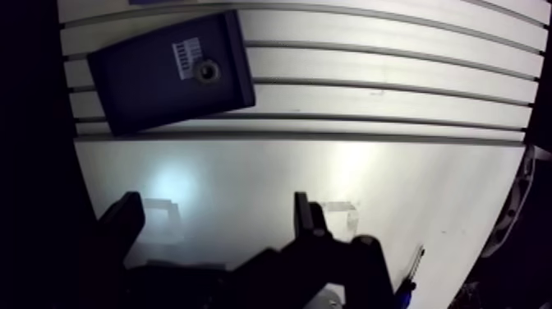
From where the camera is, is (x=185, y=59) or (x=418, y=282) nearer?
(x=185, y=59)

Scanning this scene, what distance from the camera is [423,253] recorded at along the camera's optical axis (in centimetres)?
55.2

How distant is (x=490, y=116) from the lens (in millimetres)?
438

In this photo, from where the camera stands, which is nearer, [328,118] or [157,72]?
[157,72]

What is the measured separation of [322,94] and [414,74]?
140 millimetres

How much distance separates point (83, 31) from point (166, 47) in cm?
13.5

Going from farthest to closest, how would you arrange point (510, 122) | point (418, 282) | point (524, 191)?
point (418, 282) > point (524, 191) > point (510, 122)

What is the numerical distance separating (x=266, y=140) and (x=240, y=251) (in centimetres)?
22.2

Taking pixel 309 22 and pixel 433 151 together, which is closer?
pixel 309 22

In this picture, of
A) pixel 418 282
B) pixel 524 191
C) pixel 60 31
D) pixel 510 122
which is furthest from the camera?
pixel 418 282

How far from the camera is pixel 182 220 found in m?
0.506

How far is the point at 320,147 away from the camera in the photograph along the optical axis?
0.449m

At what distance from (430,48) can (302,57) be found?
0.189 meters

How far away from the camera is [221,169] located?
1.516 feet

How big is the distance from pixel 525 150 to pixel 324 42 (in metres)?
0.450

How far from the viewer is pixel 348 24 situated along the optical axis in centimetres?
37.4

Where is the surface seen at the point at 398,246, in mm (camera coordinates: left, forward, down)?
(-241, 553, 160)

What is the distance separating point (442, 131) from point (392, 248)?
0.241m

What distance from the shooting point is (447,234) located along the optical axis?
1.788 ft

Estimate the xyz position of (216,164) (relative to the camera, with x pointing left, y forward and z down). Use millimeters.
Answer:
(82, 457, 3)

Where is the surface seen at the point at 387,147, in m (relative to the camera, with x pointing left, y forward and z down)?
(-0.171, 0.449, -0.023)

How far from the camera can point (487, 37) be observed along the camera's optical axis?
0.380 m

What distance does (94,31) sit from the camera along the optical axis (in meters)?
0.360
